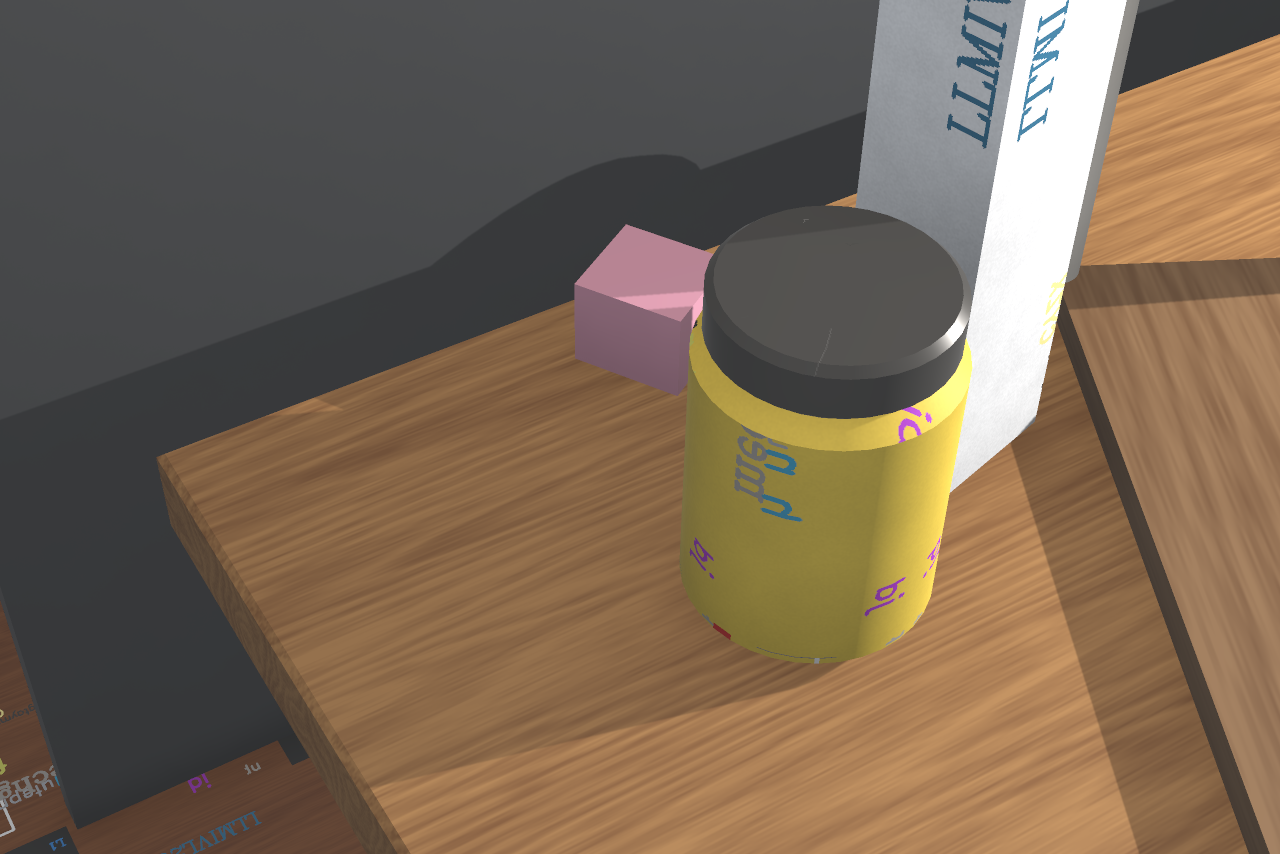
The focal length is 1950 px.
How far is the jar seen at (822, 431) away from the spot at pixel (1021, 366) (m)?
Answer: about 0.108 meters
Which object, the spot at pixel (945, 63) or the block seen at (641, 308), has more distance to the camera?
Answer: the block seen at (641, 308)
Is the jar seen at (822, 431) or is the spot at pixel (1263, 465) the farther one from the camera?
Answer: the spot at pixel (1263, 465)
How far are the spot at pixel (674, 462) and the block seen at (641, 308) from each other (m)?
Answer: about 0.042 meters
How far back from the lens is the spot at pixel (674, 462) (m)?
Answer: about 0.511 meters
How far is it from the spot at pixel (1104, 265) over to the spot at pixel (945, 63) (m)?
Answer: about 0.154 meters
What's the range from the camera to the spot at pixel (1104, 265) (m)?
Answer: about 0.557 meters
